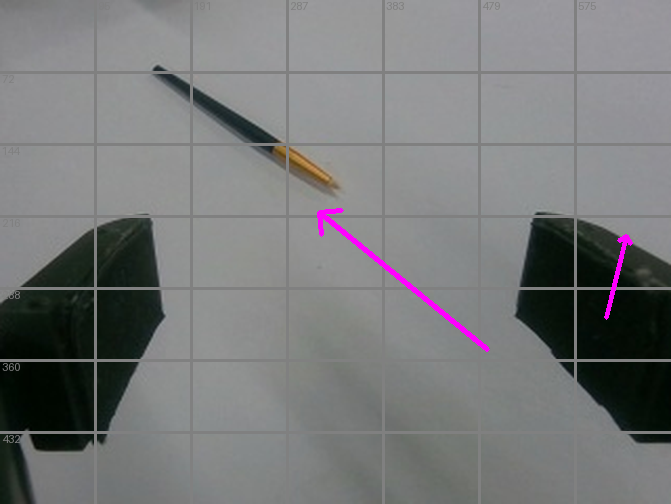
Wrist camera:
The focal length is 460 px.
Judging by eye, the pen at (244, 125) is 23 cm from the camera.
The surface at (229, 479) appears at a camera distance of 15 cm.
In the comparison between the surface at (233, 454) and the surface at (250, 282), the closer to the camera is the surface at (233, 454).
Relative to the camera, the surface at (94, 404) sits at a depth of 7 cm.
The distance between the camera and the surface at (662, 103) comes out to 25 cm.
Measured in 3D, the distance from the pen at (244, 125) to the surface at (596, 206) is 17 cm.
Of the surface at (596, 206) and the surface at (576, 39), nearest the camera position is the surface at (596, 206).
